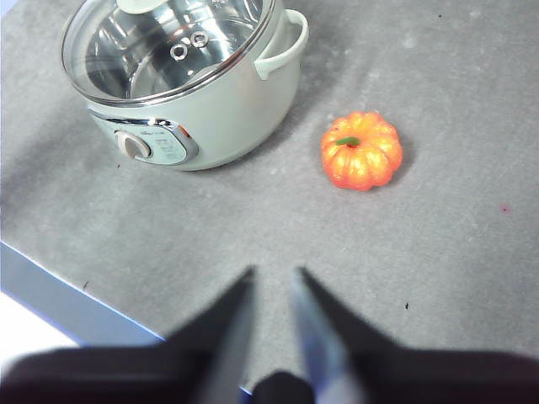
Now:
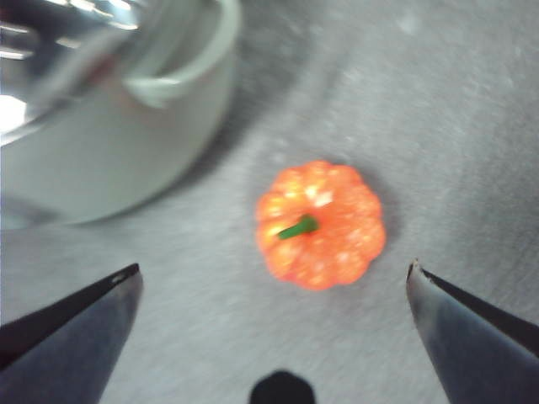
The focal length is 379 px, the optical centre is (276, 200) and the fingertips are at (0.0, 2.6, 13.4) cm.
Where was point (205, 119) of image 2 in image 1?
[285, 99]
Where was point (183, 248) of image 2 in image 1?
[271, 183]
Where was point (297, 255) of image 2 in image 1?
[348, 158]
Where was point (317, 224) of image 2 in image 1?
[359, 141]
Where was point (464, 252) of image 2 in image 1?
[457, 167]
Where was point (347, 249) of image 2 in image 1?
[378, 152]
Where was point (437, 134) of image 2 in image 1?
[433, 102]
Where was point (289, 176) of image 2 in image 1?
[339, 120]
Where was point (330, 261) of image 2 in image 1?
[368, 160]
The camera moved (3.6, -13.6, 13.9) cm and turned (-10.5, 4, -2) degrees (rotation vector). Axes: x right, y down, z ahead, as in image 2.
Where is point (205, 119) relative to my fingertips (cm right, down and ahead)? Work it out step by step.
In image 1: (285, 99)
Lens distortion: small
Corrected for the turn = (285, 99) rotated by (10.5, -4, 2) degrees = (263, 20)
Shift in y = 20 - 119 = -99 px
Pixels from centre = 20 - 200 = -180 px
Depth = (focal length * move down - pixels from centre * move ahead) / shift = (379 * (-13.6) - (-180) * 13.9) / (-99) = (-5154.4 - (-2502)) / (-99) = -2652.4 / (-99) = 26.8 cm
Right of the camera = (x - centre x) * depth / focal length = (205 - 276) * 26.8 / 379 = -5.0 cm
Down from the camera = (y - centre y) * depth / focal length = (119 - 200) * 26.8 / 379 = -5.7 cm
Offset = (right, down, depth) - fingertips = (-5.0, -5.7, 26.8) - (0.0, 2.6, 13.4) = (-5.0, -8.3, 13.4) cm
Between the fingers? no
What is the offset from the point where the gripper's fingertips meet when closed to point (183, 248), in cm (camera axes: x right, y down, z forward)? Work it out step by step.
In image 1: (271, 183)
Lens distortion: small
Corrected for the turn = (271, 183) rotated by (10.5, -4, 2) degrees = (246, 111)
Shift in y = 111 - 248 = -137 px
Pixels from centre = 111 - 200 = -89 px
Depth = (focal length * move down - pixels from centre * move ahead) / shift = (379 * (-13.6) - (-89) * 13.9) / (-137) = (-5154.4 - (-1237.1)) / (-137) = -3917.3 / (-137) = 28.6 cm
Right of the camera = (x - centre x) * depth / focal length = (183 - 276) * 28.6 / 379 = -7.0 cm
Down from the camera = (y - centre y) * depth / focal length = (248 - 200) * 28.6 / 379 = 3.6 cm
Offset = (right, down, depth) - fingertips = (-7.0, 3.6, 28.6) - (0.0, 2.6, 13.4) = (-7.0, 1.0, 15.2) cm
Between the fingers? no
